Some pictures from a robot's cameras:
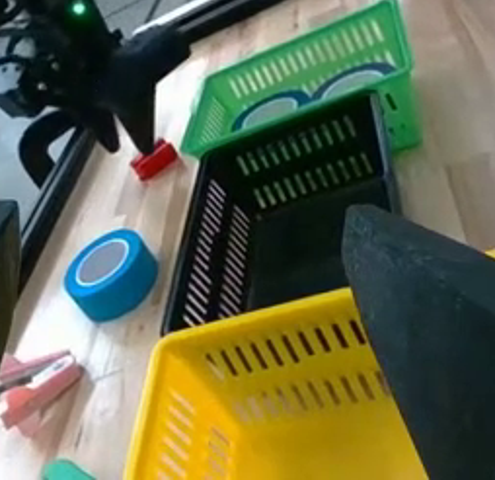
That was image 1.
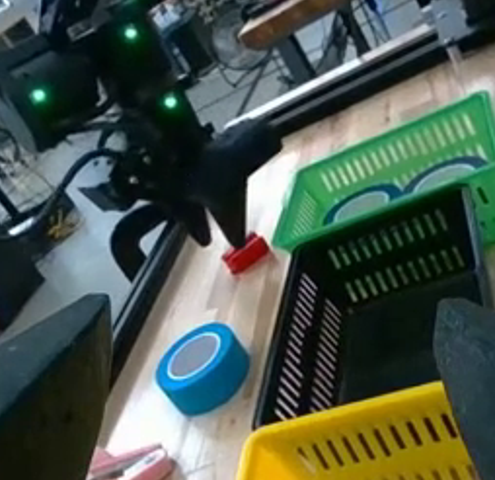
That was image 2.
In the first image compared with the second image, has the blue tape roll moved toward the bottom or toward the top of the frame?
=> toward the top
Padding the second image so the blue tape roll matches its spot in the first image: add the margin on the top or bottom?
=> bottom
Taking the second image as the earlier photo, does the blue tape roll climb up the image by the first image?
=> yes
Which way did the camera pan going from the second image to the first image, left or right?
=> right
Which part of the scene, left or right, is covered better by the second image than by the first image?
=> left
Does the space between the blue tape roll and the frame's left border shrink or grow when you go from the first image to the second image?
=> grow
